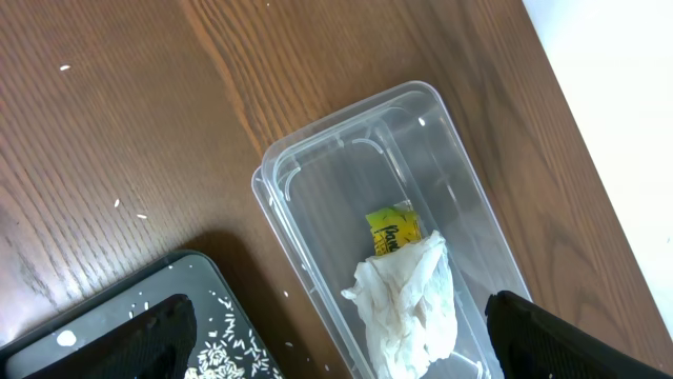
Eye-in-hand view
I want to know how far the surface at (462, 330) is from the camera. (in centimetres) Just the number.

35.2

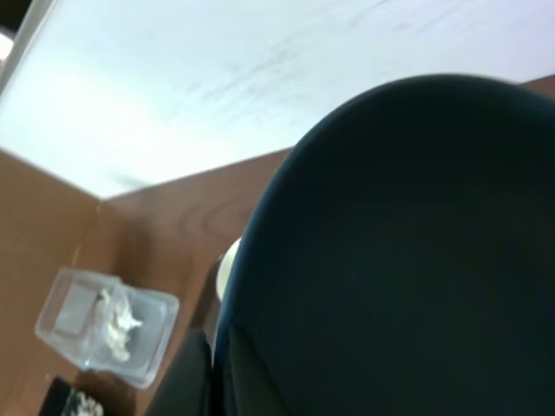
I want to know how far the surface at (175, 23) is from the camera. (in centimetres) Just the number.

46.5

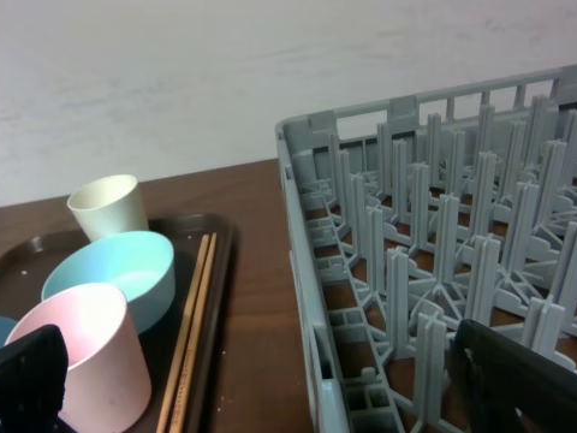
I want to know how far the surface at (559, 98) is from the camera. (in centimetres) Just the number.

46.3

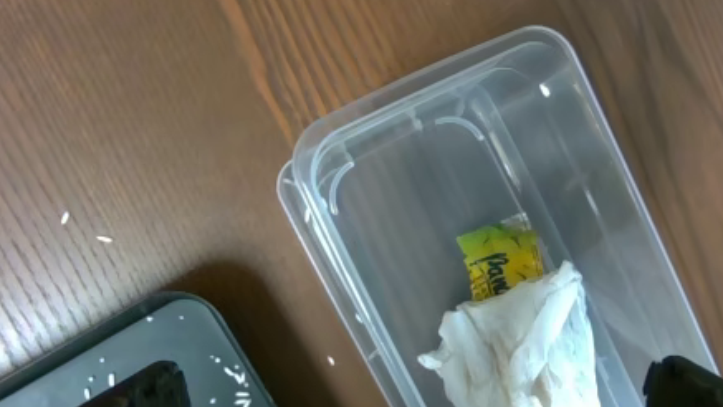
I want to know how far the surface at (608, 143) is from the camera. (in centimetres) Just the number.

23.5

